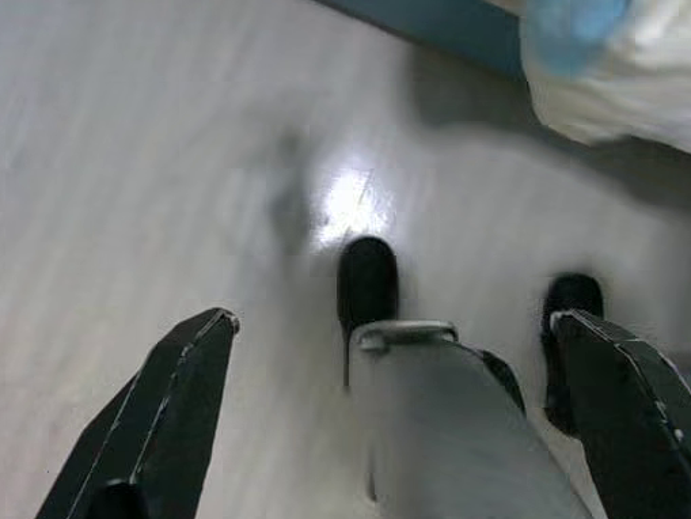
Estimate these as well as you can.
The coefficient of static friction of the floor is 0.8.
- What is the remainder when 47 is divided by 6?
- The remainder when 47 is divided by 6 is 5.
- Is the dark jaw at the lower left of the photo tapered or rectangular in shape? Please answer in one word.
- Tapered
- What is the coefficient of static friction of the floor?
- The coefficient of static friction of the floor is 0.8.
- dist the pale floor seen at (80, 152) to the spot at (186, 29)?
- Roughly 17.8 cm in a straight line.
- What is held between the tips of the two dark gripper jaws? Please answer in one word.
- Nothing
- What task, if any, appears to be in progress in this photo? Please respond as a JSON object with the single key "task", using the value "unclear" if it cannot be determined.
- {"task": "unclear"}
